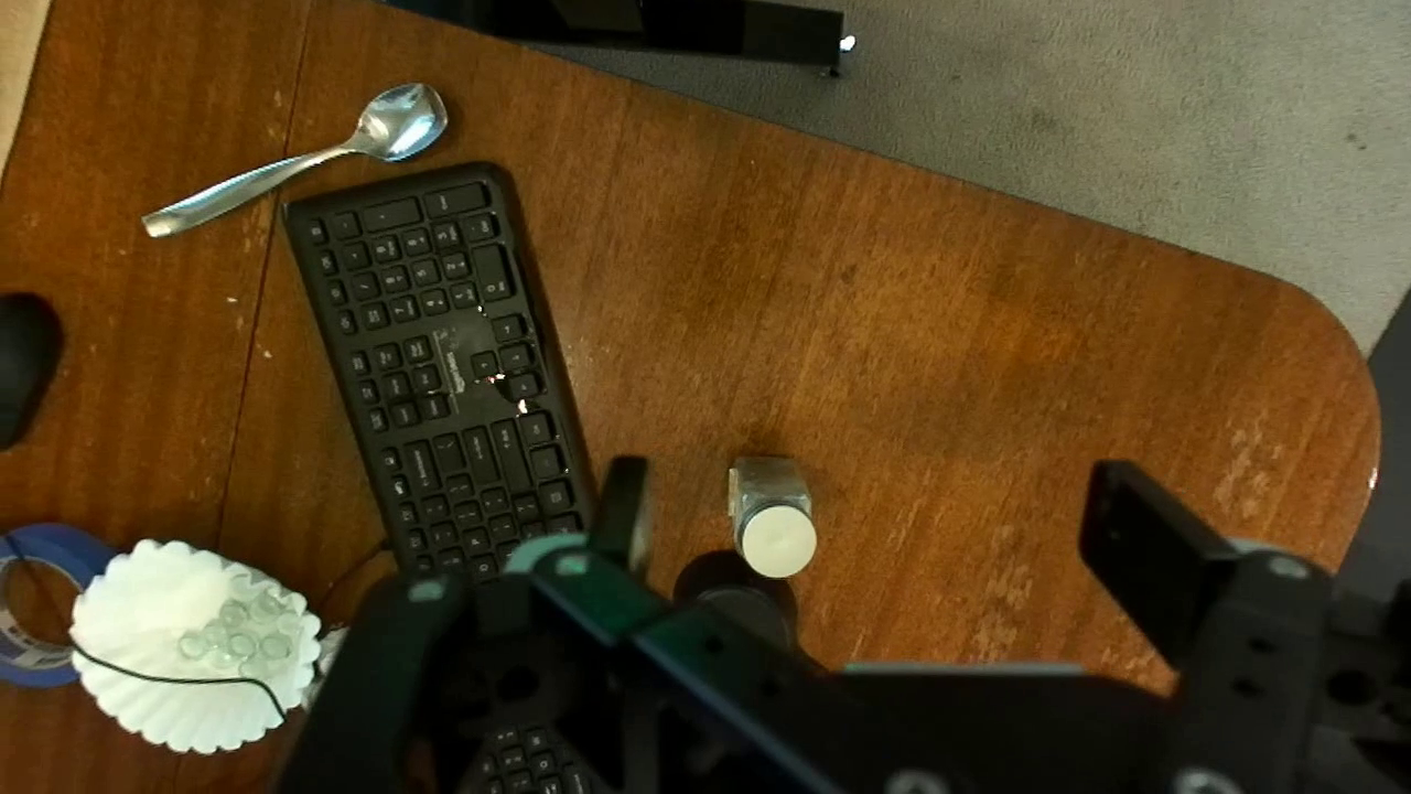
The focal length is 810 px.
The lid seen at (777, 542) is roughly 1.7 in across.
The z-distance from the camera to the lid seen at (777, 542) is 17.7 in.
